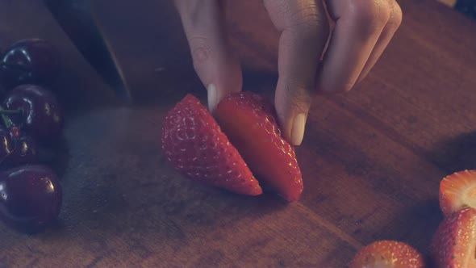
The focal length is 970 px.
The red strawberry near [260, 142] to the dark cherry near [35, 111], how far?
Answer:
8.2 centimetres.
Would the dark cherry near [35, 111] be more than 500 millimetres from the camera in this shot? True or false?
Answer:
False.
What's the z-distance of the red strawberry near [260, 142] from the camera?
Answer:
32.9 centimetres.
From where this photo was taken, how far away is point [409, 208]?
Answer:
34.2 centimetres.
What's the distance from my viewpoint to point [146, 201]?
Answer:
33.6 centimetres.
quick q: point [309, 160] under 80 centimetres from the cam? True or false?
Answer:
True.
